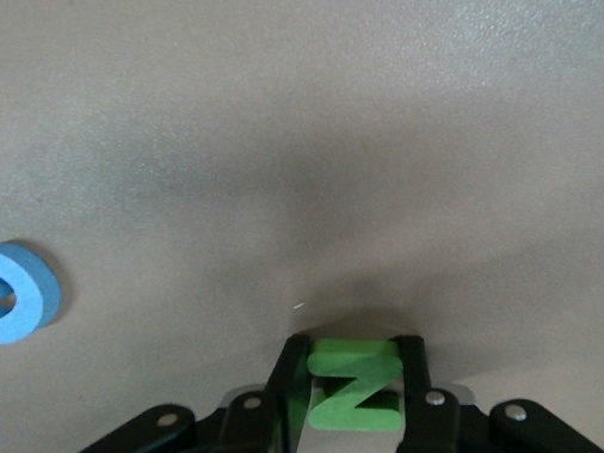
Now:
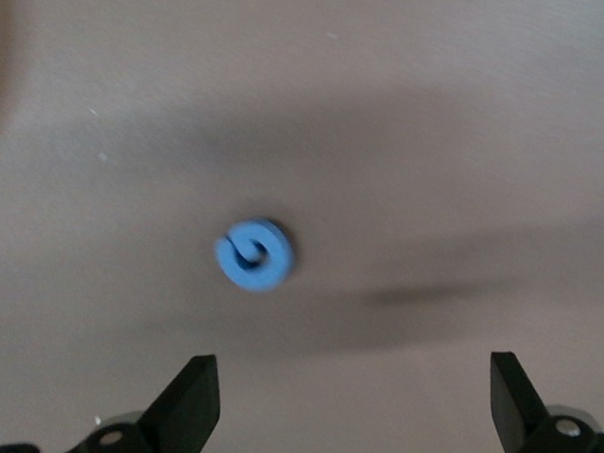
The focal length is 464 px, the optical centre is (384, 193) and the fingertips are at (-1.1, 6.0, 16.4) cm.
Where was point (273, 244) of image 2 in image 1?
[24, 279]
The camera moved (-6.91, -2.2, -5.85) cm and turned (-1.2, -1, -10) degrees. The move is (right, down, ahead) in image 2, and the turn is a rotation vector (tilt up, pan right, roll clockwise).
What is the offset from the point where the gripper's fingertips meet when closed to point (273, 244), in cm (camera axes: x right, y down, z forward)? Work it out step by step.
In image 1: (24, 279)
Lens distortion: small
With the camera's turn undone = (24, 279) rotated by (1.2, 1, 10) degrees = (29, 206)
Shift in x = 29 - 273 = -244 px
Pixels from centre = 29 - 384 = -355 px
Depth = (focal length × move right - pixels from centre × move ahead) / shift = (464 × (-6.91) - (-355) × (-5.85)) / (-244) = (-3206.24 - 2076.75) / (-244) = -5282.99 / (-244) = 21.7 cm
Right of the camera = (x - centre x) × depth / focal length = (273 - 384) × 21.7 / 464 = -5.2 cm
Down from the camera = (y - centre y) × depth / focal length = (244 - 193) × 21.7 / 464 = 2.4 cm
From the fingertips = (right, down, depth) - fingertips = (-5.2, 2.4, 21.7) - (-1.1, 6.0, 16.4) = (-4.1, -3.6, 5.3) cm
Between the fingers? no
